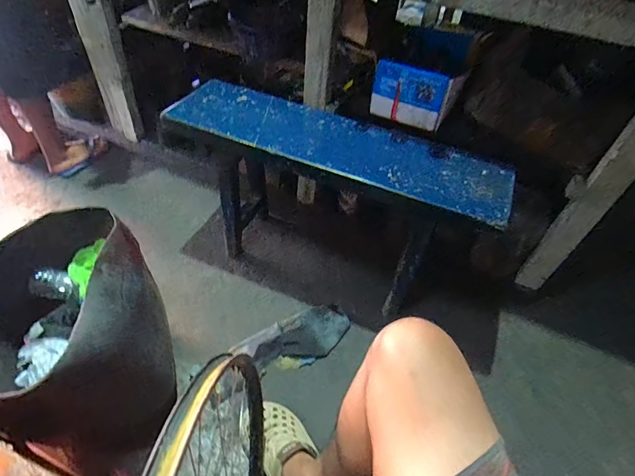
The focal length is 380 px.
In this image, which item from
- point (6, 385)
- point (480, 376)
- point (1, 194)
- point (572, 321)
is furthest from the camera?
point (1, 194)

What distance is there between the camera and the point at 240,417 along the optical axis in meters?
0.87

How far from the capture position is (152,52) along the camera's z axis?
138.2cm

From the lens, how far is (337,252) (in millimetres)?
1237

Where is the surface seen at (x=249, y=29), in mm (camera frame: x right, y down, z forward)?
(-208, -636, 1150)

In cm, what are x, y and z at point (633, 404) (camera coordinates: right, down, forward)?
(82.1, 43.3, 98.1)

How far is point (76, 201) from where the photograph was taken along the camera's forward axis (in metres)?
1.32

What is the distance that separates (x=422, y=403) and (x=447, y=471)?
73 millimetres

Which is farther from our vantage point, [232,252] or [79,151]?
[79,151]

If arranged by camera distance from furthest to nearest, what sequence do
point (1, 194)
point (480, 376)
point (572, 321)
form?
point (1, 194) > point (572, 321) > point (480, 376)

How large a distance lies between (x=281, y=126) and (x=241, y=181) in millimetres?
359

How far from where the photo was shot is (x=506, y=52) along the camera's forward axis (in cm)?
81.8

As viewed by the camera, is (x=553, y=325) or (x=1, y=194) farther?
(x=1, y=194)

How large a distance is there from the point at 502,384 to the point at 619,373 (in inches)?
13.75

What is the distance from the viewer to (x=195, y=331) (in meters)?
1.06

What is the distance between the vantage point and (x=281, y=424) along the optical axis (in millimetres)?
847

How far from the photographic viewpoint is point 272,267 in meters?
1.23

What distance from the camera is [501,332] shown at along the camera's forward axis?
112.4 cm

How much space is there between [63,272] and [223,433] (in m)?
0.51

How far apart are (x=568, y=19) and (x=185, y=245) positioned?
1.12 metres

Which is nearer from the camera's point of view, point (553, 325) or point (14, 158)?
point (553, 325)

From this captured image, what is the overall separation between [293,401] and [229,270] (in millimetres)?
442

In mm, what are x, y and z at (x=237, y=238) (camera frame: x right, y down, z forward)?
(-246, 2, 1154)
